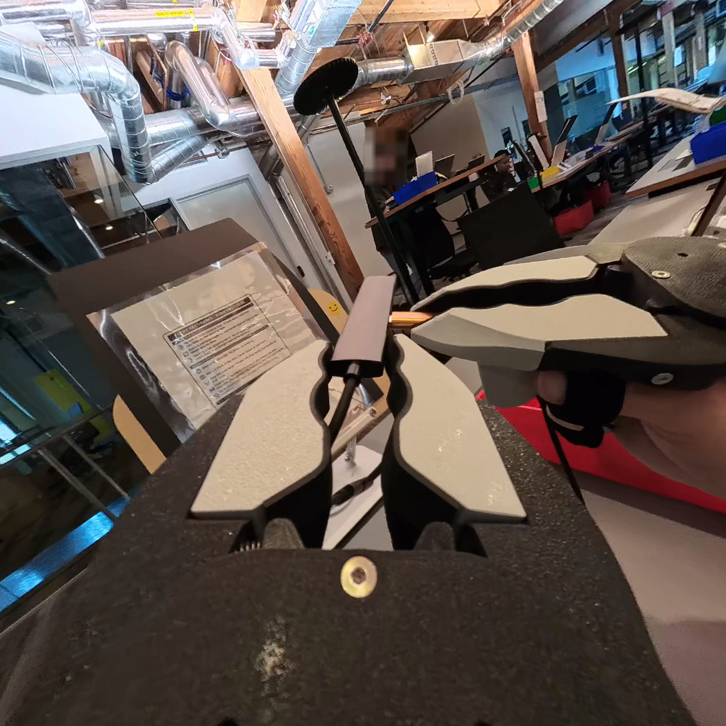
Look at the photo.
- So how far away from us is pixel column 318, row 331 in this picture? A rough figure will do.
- 48 cm
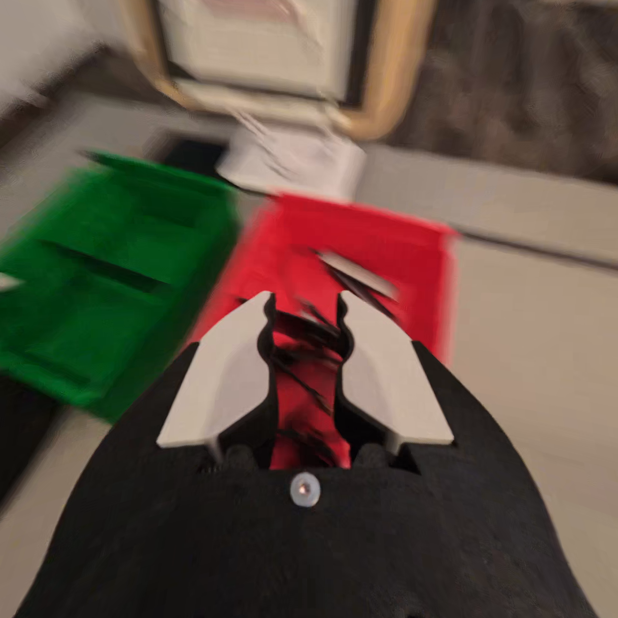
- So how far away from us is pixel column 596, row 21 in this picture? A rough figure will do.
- 214 cm
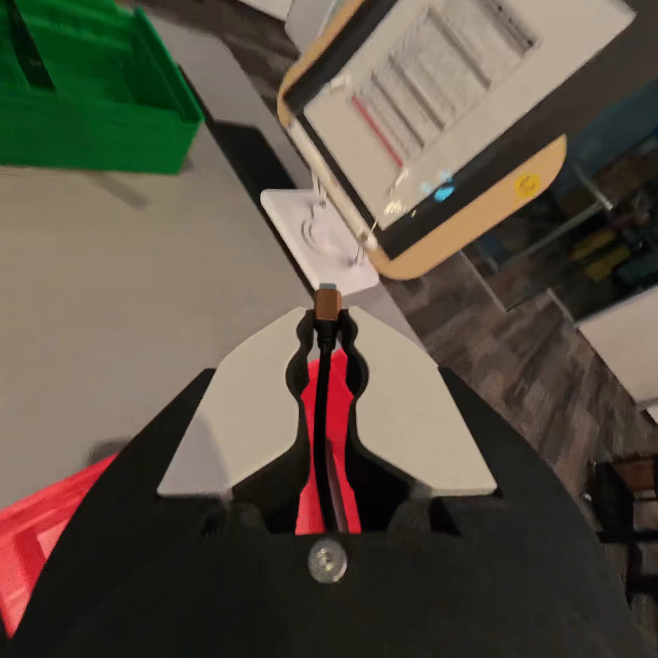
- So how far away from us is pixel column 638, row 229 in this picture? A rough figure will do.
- 388 cm
